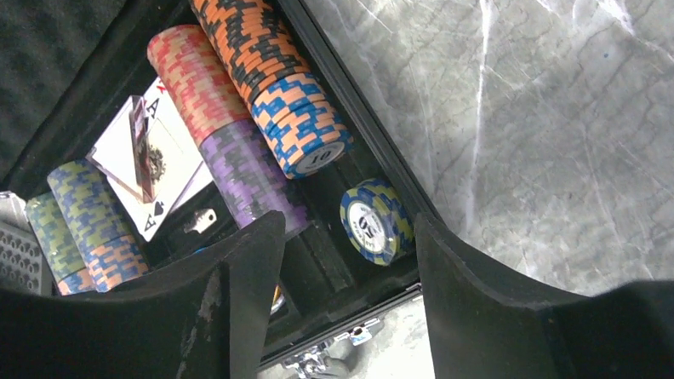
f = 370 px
Q: how much further does the gripper need to advance to be level with the poker chip at pixel (x=374, y=217)
[millimetres]
A: 14 millimeters
Q: Right or left: which way to slide the gripper toward the poker chip at pixel (x=374, y=217)?
A: Right
